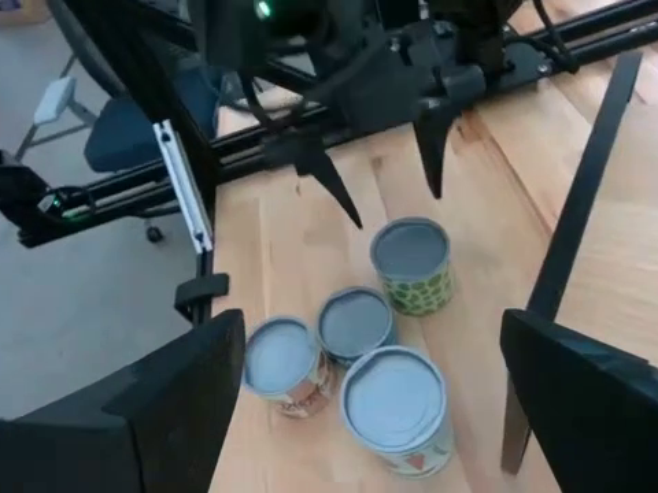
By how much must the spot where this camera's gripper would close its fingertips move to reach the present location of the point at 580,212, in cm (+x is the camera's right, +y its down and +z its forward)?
(9.8, -3.4, 8.3)

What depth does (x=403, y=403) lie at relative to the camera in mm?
270

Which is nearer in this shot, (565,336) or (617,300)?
(565,336)

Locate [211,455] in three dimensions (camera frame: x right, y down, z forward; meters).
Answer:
(-0.022, 0.040, 0.084)

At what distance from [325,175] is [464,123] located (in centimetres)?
24.8

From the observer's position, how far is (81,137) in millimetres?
2658

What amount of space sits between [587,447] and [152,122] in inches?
20.57

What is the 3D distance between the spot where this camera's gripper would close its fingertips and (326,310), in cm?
27.6

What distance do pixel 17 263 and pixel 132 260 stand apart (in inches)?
26.43

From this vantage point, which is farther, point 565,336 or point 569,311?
point 569,311

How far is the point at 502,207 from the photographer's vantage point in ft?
1.407

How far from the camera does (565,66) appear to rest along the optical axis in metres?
0.512

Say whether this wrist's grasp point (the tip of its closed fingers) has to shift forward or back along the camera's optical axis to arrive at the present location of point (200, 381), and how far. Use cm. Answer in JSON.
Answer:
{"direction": "back", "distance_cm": 3.0}

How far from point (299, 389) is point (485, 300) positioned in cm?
17.5

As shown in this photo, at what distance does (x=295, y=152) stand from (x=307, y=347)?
148mm

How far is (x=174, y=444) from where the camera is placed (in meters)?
0.070

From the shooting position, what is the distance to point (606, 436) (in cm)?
7.1

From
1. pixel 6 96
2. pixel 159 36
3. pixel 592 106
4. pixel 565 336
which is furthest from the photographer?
pixel 6 96

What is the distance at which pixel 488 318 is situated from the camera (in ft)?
1.204

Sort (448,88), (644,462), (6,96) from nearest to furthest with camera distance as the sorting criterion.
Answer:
(644,462) < (448,88) < (6,96)

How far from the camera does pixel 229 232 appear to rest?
52.0 centimetres

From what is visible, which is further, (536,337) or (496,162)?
(496,162)

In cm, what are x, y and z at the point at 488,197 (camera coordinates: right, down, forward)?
(16.0, -4.9, 44.1)

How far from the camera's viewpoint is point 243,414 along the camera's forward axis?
37.8 centimetres

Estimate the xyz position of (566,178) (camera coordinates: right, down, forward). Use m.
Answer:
(0.232, -0.066, 0.426)

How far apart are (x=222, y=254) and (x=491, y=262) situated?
0.285 metres

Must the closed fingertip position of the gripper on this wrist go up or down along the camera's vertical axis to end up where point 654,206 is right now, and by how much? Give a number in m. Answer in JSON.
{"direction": "up", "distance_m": 0.040}
